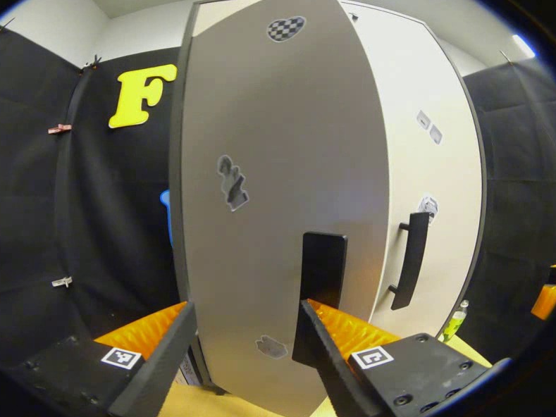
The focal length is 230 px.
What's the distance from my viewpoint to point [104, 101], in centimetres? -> I'd say 65 cm.
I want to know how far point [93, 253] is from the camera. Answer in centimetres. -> 68 cm from the camera.
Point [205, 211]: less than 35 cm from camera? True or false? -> true
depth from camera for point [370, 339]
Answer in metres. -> Approximately 0.09 m.
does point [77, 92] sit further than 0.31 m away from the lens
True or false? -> true
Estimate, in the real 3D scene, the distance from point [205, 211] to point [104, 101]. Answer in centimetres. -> About 92 cm apart.
